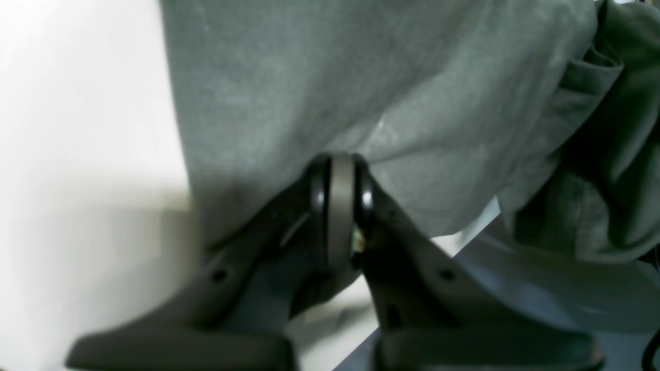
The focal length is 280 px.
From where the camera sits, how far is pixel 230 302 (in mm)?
57

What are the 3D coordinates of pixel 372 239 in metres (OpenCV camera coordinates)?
(0.012, 0.017, 0.091)

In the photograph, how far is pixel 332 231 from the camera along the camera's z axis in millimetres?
98

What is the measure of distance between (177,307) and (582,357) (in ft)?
0.224

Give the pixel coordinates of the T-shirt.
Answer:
(361, 78)

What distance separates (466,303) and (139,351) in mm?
56

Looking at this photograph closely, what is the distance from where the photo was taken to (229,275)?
64 millimetres

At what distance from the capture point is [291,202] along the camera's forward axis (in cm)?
9.4

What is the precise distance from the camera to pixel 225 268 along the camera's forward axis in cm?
6.6

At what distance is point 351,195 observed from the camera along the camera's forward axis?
9.7cm

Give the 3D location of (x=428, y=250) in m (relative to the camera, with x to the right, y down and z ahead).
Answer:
(0.024, 0.016, 0.072)

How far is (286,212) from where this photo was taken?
0.291 feet

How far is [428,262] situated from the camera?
6.7 centimetres
